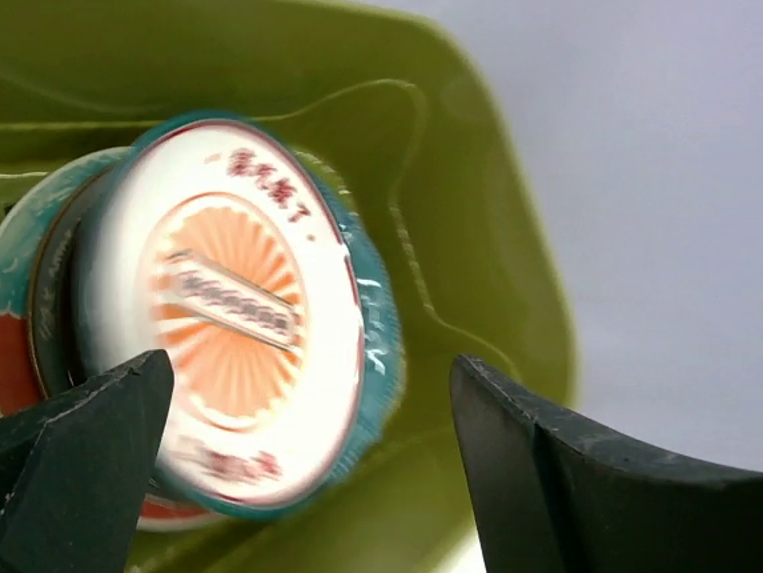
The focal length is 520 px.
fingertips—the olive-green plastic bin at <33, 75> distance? The fingertips are 7.6 inches from the olive-green plastic bin at <33, 75>.
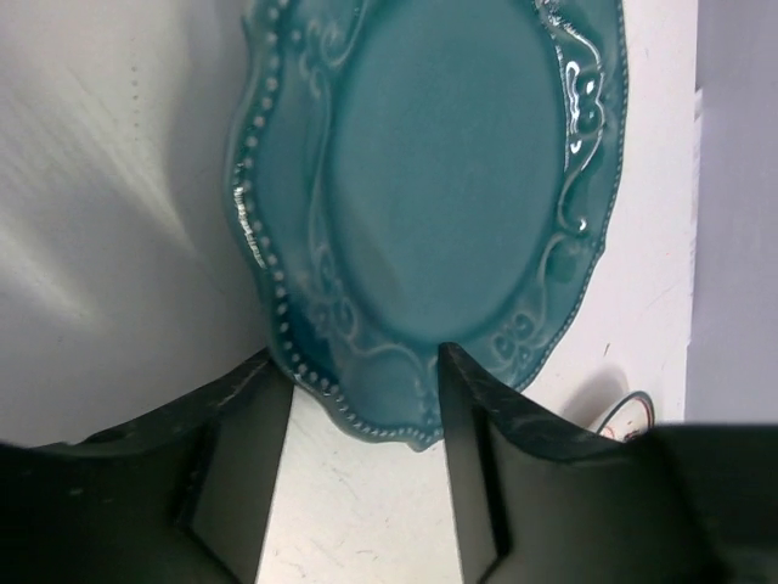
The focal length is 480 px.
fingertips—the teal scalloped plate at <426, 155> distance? The fingertips are 2.7 inches from the teal scalloped plate at <426, 155>.
